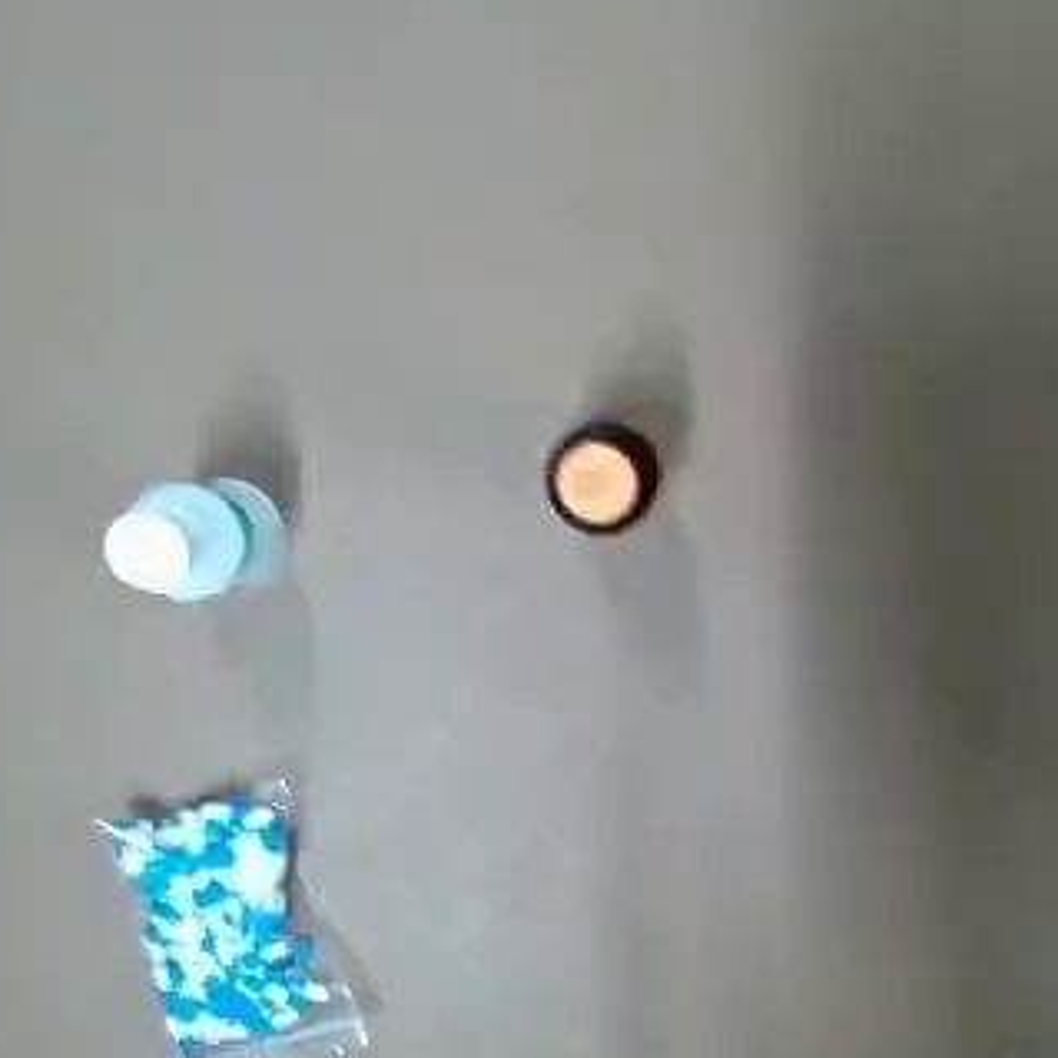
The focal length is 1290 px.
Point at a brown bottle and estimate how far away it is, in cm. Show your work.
Position in the image: (601, 475)
Edges: (563, 437), (641, 515)
Size in the image = sqrt((641 - 563)**2 + (515 - 437)**2) = 110 px
Actual size ~ 4.2 cm
Depth = focal length * actual size / size in the image = 1290 * 4.2 / 110 = 49.3 cm
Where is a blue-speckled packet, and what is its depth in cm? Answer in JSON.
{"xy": [220, 917], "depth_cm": 59.5}
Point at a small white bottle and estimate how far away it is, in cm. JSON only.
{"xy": [194, 538], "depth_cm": 49.1}
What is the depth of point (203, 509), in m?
0.50
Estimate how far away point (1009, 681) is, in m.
0.59
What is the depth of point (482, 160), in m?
0.55
